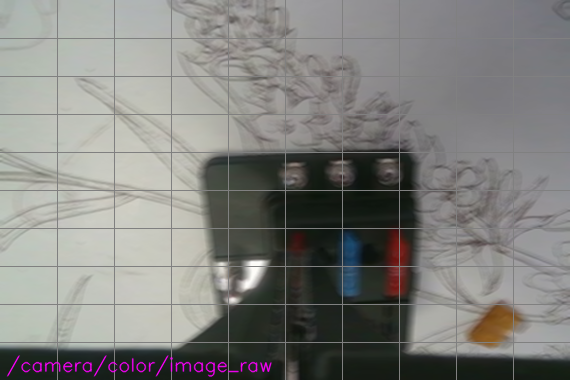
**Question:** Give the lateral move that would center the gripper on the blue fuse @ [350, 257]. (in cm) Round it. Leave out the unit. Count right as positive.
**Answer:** 2

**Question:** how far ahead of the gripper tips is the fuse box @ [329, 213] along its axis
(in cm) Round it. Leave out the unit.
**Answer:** 2

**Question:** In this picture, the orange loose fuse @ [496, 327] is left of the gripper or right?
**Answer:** right

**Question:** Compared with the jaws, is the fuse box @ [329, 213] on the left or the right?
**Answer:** right

